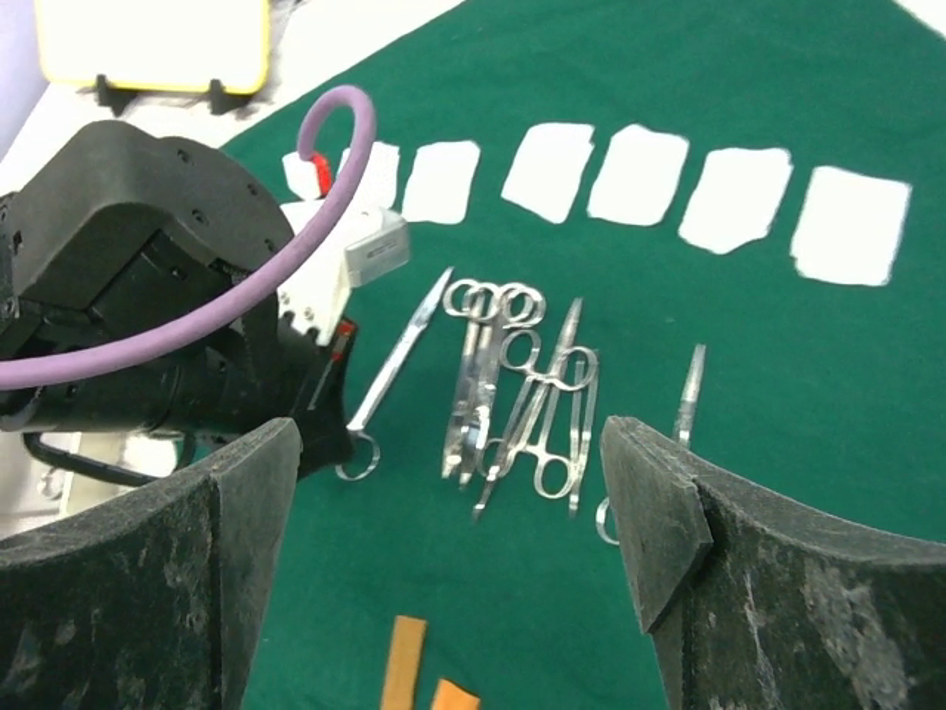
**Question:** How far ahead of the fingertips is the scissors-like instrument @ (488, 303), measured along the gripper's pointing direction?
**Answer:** 19.8 cm

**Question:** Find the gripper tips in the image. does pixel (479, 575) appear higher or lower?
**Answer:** lower

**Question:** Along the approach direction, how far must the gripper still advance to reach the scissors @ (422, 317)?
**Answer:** 20.0 cm

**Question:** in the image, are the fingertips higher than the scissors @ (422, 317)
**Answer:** no

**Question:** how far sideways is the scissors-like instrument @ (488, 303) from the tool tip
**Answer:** right 1.9 cm

